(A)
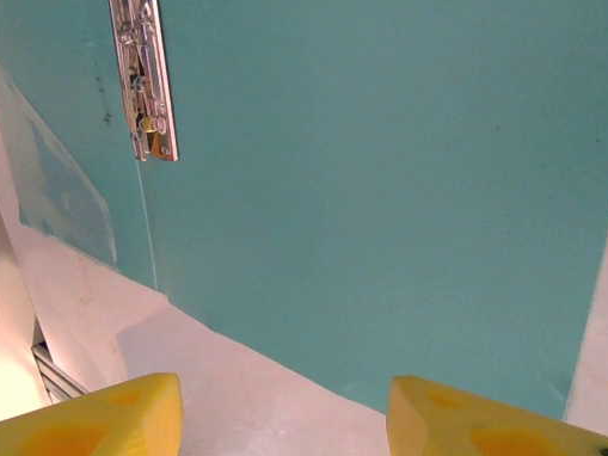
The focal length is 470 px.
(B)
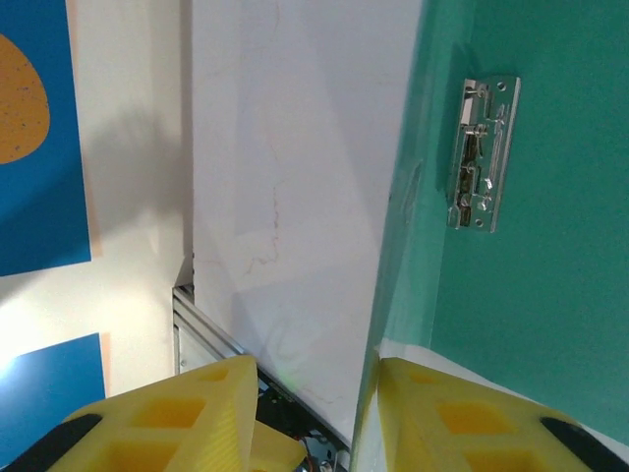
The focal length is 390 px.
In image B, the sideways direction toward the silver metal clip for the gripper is right.
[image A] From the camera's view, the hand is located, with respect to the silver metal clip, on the right.
